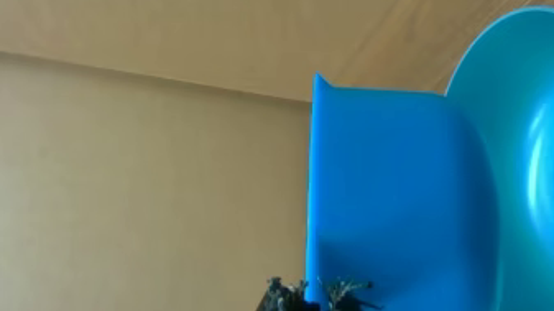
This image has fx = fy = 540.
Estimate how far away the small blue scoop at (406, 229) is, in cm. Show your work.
Actual span ≈ 3.8 cm
Endpoints: (309, 225), (496, 233)
Span in the image = sqrt((496 - 309)^2 + (233 - 225)^2) = 187 px
Distance from the camera = focal length * actual span / span in the image = 540 * 3.8 / 187 = 11.0 cm
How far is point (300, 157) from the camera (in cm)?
106.3
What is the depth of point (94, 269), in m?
0.849
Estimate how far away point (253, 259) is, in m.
0.957
